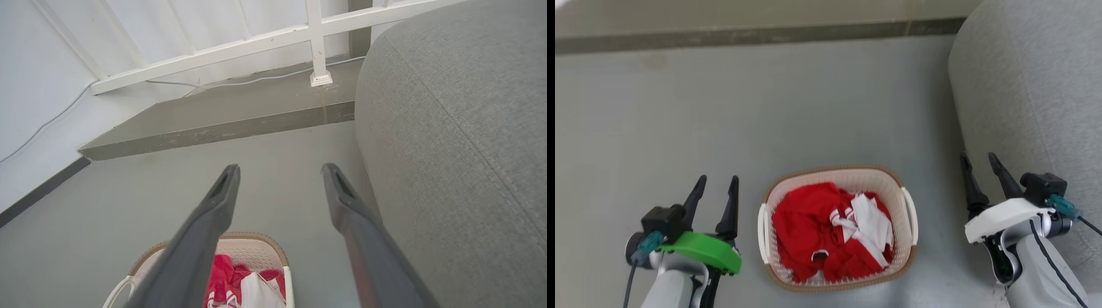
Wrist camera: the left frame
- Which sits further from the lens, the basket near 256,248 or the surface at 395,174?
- The basket near 256,248
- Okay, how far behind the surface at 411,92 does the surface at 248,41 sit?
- 0.402 m
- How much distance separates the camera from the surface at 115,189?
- 0.731 m
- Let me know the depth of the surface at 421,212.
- 0.197 m
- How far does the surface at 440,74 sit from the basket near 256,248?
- 0.340 m
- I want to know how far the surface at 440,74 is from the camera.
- 0.210 m
